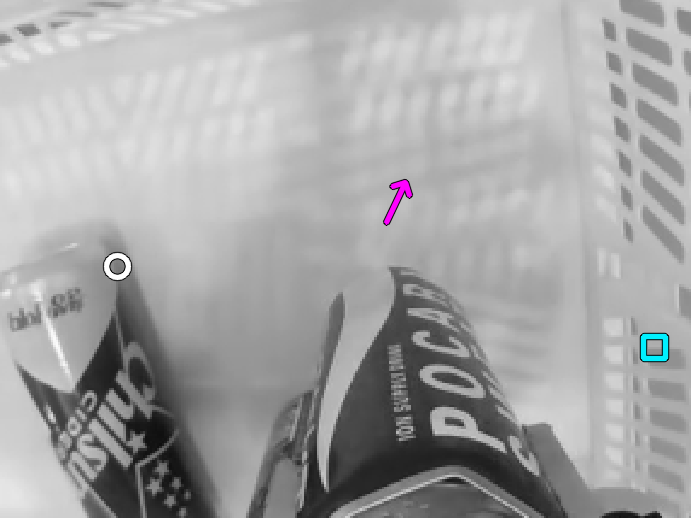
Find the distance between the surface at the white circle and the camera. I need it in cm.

26.1 cm

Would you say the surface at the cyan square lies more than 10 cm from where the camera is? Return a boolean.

true

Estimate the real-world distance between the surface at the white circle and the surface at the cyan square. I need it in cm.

21.3 cm

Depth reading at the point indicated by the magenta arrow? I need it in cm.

24.9 cm

